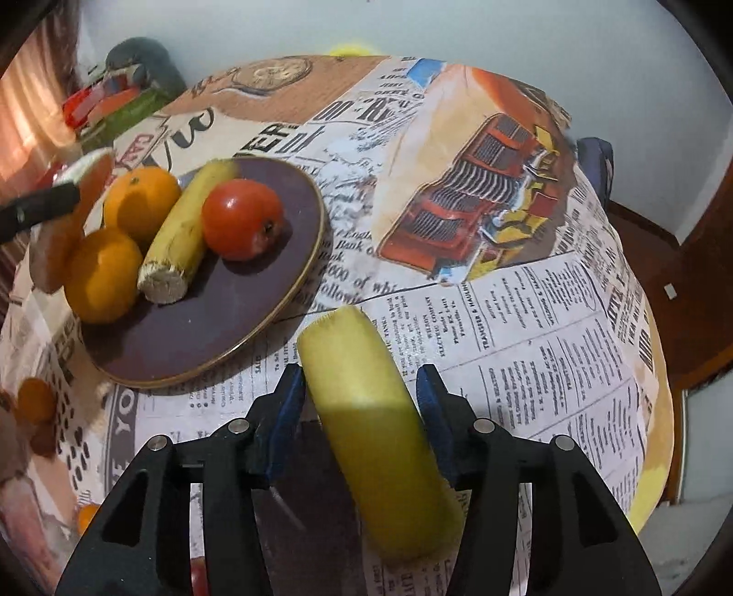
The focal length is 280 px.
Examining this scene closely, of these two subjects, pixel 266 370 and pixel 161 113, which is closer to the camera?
pixel 266 370

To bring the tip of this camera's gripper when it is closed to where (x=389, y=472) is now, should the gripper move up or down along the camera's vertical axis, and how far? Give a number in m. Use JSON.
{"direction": "down", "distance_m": 0.020}

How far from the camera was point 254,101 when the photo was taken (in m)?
0.300

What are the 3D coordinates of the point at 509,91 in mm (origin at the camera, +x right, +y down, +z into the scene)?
(207, -290, 264)

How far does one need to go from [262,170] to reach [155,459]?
0.200m

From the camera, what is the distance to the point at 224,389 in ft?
0.401

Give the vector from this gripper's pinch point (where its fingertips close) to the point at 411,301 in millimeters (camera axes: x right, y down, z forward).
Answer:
(26, -37, 13)

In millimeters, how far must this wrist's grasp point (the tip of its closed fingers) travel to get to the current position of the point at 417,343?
32

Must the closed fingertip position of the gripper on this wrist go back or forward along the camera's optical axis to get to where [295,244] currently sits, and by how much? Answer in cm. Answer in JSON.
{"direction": "forward", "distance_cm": 2.2}

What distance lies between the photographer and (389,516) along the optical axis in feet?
0.246

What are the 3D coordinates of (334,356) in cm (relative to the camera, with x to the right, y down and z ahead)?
(-0.9, 2.0, 10.4)

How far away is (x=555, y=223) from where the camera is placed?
168 mm

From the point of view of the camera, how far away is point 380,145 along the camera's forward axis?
21.7cm

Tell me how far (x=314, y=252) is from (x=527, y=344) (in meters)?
0.120

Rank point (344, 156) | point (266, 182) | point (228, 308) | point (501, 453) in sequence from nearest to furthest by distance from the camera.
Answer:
point (501, 453) < point (228, 308) < point (266, 182) < point (344, 156)

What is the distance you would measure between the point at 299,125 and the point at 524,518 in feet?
1.205

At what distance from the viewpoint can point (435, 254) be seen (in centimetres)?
15.7

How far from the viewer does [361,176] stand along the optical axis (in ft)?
0.637

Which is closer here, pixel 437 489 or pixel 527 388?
pixel 437 489

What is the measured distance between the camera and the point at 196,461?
61mm

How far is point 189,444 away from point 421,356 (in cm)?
10.2

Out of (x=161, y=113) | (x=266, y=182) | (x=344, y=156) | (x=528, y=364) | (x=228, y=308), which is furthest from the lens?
(x=161, y=113)

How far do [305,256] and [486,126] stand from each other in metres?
0.235

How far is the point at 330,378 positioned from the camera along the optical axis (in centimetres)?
10.2

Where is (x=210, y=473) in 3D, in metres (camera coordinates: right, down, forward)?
(-0.036, 0.042, 0.054)

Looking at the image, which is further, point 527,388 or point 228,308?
point 228,308

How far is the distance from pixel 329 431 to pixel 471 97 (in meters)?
0.355
